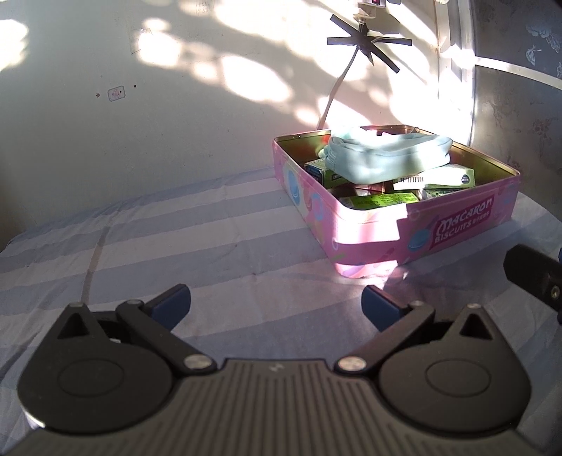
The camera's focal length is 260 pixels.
Operator: What's the distance to the spot at 77,307 from the camera position?
Robot: 77mm
Operator: How far away does the light blue pouch at 383,156 sit from the point where this was shot?
Robot: 260mm
Operator: Going by depth from the camera, is the spot at 56,214 the nearer one relative to the spot at 124,64?
Robot: Nope
Operator: How far off is the spot at 205,250 from whoever took this picture?
Robot: 301mm
Operator: Range to the spot at 226,208?
Robot: 387mm
